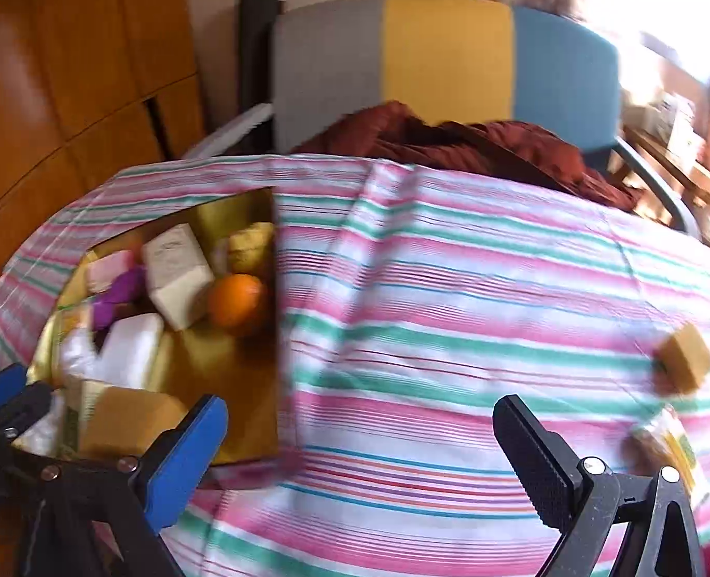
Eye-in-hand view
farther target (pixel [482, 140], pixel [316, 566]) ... pixel [482, 140]
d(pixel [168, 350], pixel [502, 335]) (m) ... 0.290
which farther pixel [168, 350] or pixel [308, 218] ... pixel [308, 218]
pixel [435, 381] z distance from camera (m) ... 0.213
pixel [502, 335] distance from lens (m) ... 0.237
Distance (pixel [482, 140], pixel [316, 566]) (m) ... 0.610
